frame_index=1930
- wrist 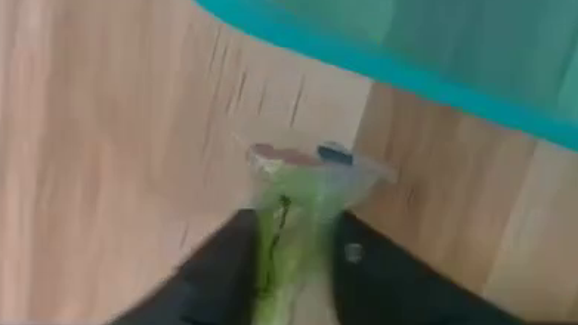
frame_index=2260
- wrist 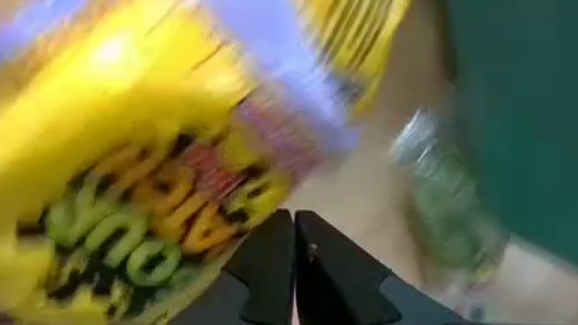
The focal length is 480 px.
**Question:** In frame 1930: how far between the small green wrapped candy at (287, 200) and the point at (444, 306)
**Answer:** 4.7 cm

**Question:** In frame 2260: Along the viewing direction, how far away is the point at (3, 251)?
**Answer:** 7.9 cm

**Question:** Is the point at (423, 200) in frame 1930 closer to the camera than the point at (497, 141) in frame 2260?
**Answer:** yes

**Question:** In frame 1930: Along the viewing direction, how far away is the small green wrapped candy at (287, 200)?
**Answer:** 10.7 cm

